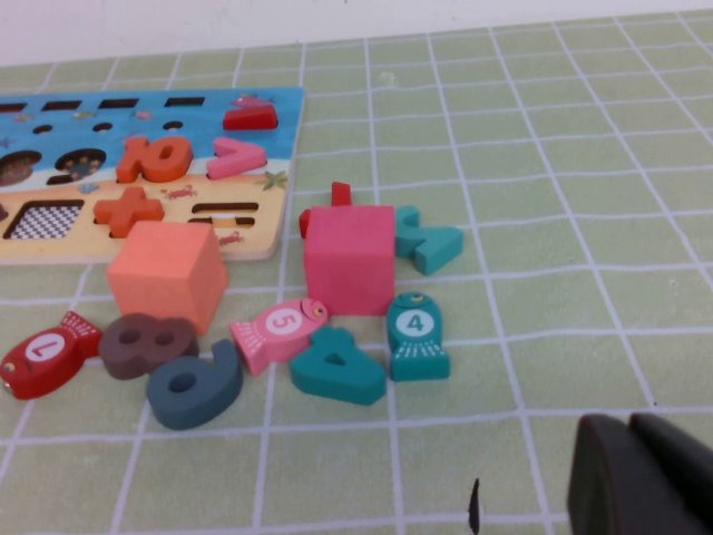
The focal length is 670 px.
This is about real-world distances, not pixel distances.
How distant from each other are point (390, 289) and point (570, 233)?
116 millimetres

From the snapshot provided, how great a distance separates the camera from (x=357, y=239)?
30.5cm

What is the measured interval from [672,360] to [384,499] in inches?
5.67

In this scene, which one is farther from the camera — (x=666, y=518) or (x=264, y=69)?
(x=264, y=69)

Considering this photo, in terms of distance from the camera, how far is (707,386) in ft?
0.941

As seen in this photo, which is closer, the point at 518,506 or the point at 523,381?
the point at 518,506

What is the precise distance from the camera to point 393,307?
30.9cm

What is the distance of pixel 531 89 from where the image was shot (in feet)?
1.591

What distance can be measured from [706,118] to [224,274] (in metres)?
0.334

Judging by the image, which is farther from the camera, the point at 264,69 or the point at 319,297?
the point at 264,69

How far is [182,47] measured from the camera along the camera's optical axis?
0.562 metres

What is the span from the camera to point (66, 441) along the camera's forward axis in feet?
0.905

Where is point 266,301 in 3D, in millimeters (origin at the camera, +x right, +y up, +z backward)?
(-40, -13, -333)

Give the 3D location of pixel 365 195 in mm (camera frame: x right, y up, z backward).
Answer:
(11, 47, -398)

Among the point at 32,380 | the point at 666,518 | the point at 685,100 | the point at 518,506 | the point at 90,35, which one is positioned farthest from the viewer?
the point at 90,35

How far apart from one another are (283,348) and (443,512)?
0.318 ft

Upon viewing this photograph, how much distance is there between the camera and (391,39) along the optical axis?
558mm

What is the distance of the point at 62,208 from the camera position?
15.46 inches

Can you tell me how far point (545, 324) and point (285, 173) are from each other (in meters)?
0.182

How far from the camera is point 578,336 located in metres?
0.308

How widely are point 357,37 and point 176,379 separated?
0.380 m

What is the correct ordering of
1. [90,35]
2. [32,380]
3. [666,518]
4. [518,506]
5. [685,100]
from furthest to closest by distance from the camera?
[90,35] → [685,100] → [32,380] → [518,506] → [666,518]

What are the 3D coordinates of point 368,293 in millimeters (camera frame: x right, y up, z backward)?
(10, -9, -313)
